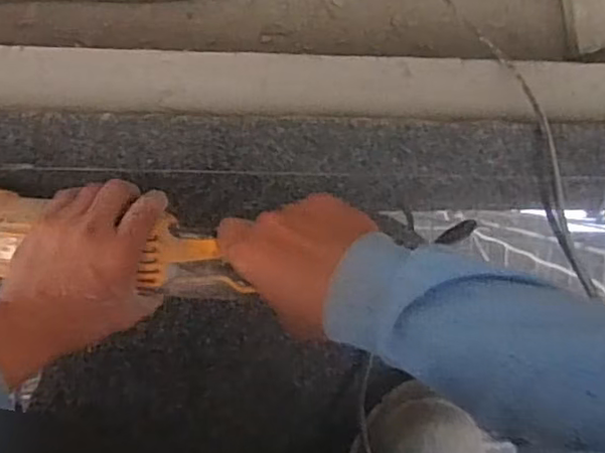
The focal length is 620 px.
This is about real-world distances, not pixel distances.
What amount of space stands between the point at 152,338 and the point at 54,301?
17.6 centimetres

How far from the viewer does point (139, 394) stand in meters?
0.577

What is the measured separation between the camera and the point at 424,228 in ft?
1.956

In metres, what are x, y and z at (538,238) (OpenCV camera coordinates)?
(0.222, 0.007, 0.615)

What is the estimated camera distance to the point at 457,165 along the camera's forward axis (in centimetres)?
59.8

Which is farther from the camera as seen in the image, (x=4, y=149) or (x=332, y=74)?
(x=332, y=74)

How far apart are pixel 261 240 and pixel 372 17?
465 millimetres

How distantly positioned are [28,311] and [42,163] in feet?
0.612

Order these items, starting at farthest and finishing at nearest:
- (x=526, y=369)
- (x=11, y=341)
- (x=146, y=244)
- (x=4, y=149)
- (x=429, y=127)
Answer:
(x=429, y=127)
(x=4, y=149)
(x=146, y=244)
(x=11, y=341)
(x=526, y=369)

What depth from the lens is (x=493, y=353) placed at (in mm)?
331

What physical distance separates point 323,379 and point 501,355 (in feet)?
0.984

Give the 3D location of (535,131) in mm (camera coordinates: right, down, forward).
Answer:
(220, -94, 602)

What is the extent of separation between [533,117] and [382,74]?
0.486 ft

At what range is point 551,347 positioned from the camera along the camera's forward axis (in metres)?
0.319

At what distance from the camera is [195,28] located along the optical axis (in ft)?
2.383

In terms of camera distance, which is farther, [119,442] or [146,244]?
[119,442]

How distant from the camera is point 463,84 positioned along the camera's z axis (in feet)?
2.052

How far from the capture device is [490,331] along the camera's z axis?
0.332 m

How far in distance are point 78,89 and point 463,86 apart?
0.384 metres

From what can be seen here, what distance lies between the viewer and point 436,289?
349 millimetres

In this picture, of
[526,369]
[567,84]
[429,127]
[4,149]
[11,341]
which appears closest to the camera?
[526,369]

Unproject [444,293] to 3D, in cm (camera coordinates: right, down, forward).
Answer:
(7.5, 3.4, 34.8)

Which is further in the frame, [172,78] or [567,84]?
[567,84]
